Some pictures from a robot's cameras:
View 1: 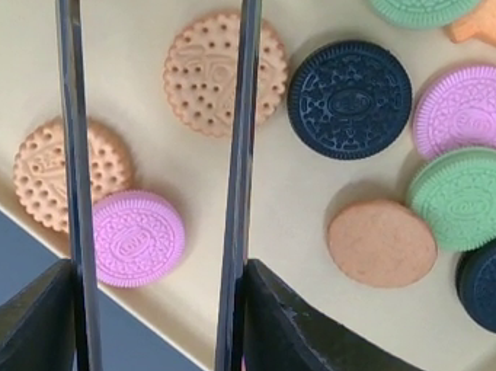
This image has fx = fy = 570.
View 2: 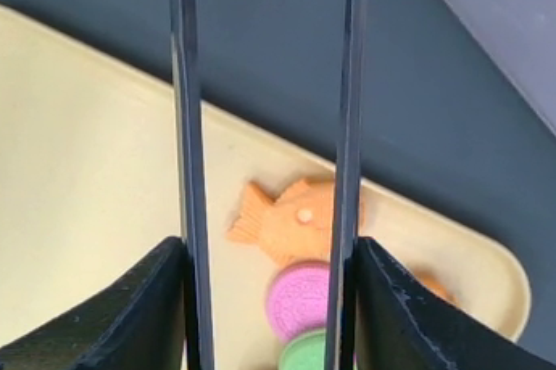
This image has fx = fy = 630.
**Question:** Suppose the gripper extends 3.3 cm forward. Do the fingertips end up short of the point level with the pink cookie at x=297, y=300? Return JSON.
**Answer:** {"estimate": true}

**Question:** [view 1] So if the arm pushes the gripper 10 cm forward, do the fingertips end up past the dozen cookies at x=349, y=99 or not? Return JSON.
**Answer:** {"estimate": true}

